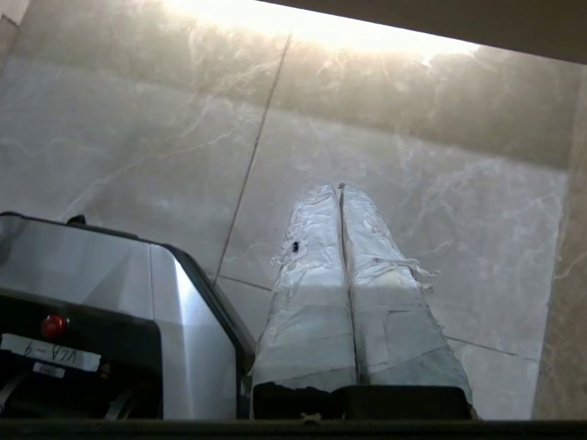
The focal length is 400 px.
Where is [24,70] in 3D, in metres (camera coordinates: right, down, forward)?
(-0.543, -0.301, 0.808)

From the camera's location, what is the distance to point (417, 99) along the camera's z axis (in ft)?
2.384

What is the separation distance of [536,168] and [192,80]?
65.2cm

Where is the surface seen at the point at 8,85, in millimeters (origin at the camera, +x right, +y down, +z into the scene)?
(-572, -270, 805)

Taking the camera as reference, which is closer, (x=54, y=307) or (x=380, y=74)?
(x=54, y=307)

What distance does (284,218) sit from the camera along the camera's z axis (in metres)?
0.713

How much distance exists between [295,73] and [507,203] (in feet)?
1.481

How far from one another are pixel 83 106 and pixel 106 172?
0.485 ft

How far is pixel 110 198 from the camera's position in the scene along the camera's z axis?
2.424ft

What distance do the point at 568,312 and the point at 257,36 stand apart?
2.380ft

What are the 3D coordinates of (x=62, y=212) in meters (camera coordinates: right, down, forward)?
(-0.427, -0.014, 0.742)

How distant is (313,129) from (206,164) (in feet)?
0.683

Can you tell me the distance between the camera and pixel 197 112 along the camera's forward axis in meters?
0.759

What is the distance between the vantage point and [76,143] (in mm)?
767

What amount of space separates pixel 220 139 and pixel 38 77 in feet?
1.318

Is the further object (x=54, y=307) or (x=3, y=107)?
(x=3, y=107)

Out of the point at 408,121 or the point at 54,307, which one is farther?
the point at 408,121

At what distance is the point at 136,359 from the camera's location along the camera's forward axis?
1.469ft

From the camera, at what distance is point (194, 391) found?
0.432 m

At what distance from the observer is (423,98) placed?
28.62 inches

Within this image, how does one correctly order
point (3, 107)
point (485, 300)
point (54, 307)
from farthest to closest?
point (3, 107) > point (485, 300) > point (54, 307)

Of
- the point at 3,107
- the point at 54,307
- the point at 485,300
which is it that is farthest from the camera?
the point at 3,107

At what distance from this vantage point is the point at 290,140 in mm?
732
